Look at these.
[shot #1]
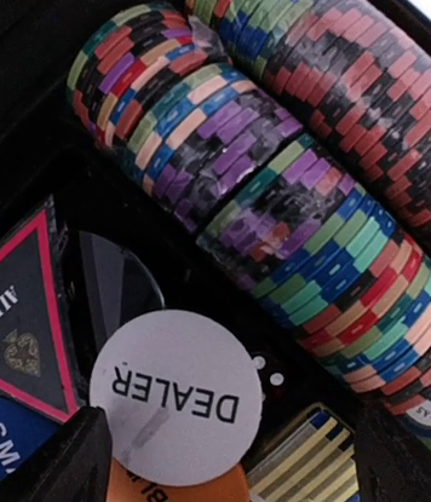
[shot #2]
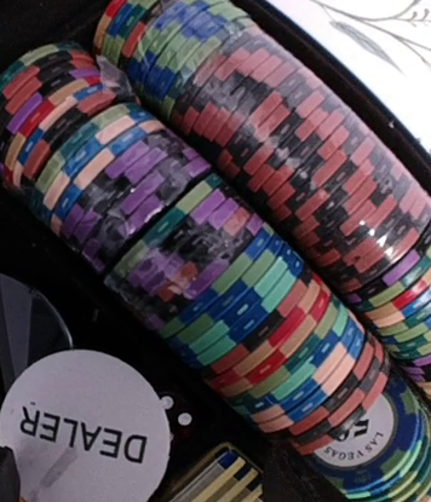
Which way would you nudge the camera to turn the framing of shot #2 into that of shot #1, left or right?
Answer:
left
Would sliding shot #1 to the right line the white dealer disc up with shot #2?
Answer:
no
